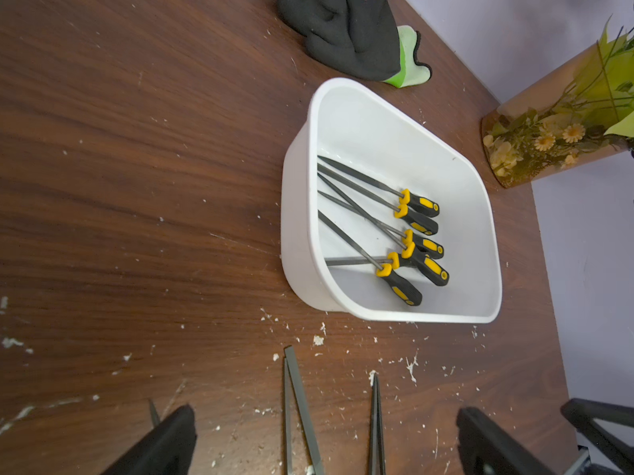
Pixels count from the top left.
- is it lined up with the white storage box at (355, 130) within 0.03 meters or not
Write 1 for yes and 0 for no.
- 0
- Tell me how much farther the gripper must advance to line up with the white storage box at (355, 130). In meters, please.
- approximately 0.196 meters
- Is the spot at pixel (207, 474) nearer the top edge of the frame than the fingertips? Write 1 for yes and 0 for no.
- 0
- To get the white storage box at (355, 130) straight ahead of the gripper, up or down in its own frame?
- up
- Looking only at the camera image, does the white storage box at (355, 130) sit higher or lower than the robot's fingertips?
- higher
